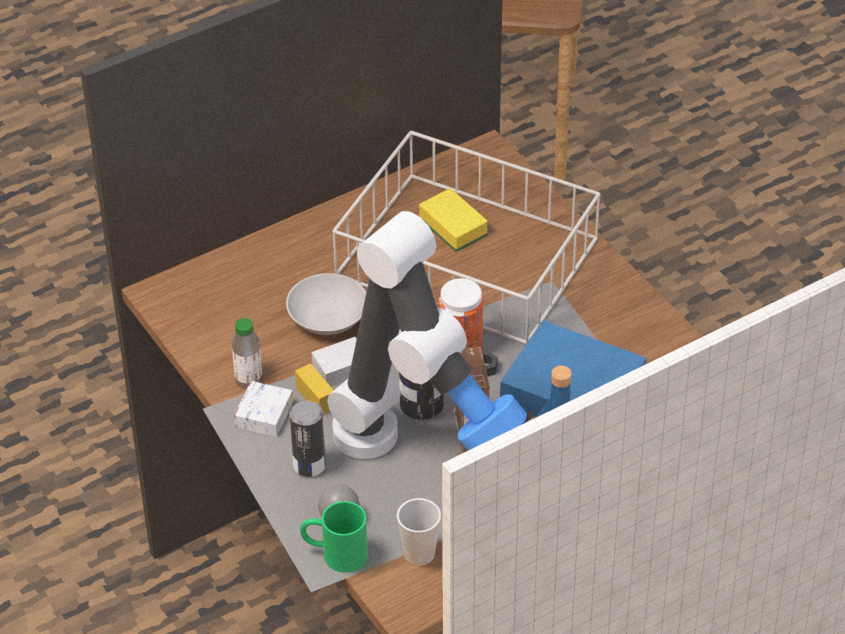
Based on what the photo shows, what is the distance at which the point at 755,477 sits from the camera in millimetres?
3535

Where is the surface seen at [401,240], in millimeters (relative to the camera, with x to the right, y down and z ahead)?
(-32, -113, 3475)

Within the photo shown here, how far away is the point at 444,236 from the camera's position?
13.787 feet

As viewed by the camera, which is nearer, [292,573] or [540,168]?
[292,573]

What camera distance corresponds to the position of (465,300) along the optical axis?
3918 millimetres

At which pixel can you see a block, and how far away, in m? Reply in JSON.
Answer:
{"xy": [313, 386], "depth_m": 3.908}

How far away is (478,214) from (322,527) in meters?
0.803

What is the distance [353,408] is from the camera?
3772 mm

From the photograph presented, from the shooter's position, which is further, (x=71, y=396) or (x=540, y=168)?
(x=540, y=168)

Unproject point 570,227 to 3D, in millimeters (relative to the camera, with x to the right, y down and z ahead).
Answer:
(266, -161, 4226)

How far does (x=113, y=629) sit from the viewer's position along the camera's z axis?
454.4 centimetres

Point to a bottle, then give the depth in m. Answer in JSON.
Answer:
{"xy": [246, 353], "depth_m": 3.903}

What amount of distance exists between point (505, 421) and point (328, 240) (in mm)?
785

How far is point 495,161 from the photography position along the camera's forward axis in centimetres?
420.0

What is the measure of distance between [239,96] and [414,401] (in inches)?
24.03

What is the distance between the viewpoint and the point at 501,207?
4.270 meters

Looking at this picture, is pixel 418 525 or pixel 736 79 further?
pixel 736 79

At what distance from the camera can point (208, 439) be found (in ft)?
14.857

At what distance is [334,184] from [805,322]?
119.9 centimetres
